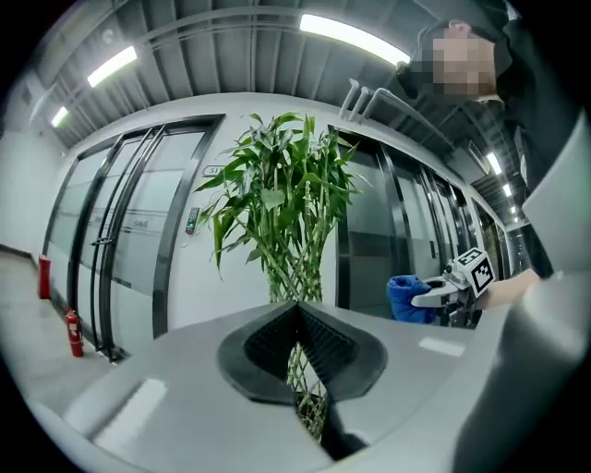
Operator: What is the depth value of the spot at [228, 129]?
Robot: 43.4 in.
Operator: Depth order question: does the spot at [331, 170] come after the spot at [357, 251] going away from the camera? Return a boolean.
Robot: False
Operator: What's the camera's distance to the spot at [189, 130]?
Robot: 43.1 in.
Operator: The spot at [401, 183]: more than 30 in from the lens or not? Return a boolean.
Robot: True
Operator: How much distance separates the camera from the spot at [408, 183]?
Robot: 54.8 in.
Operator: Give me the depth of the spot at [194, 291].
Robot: 28.6 in.
